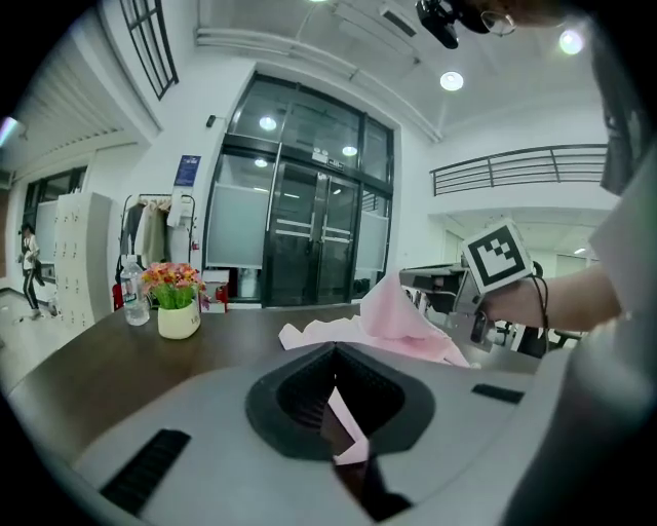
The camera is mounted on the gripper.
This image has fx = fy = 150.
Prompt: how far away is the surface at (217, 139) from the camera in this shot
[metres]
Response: 1.521 metres

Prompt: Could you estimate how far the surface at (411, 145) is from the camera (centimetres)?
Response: 314.6 centimetres

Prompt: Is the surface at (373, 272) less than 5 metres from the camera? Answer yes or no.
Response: yes

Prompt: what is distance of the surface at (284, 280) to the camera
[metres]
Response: 2.525 metres

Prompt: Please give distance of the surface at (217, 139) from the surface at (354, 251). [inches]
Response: 116.8 inches

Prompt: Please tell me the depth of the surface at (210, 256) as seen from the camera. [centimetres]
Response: 200.3 centimetres

